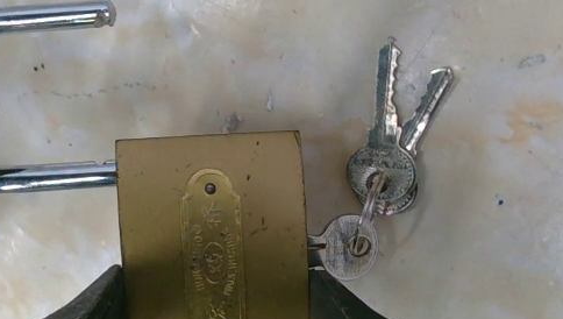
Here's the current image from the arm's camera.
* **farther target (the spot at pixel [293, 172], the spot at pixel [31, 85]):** The spot at pixel [31, 85].
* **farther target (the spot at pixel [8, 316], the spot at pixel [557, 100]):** The spot at pixel [8, 316].
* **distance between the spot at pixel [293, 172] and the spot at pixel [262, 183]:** 0.9 centimetres.
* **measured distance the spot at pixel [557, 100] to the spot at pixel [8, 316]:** 23.8 centimetres.
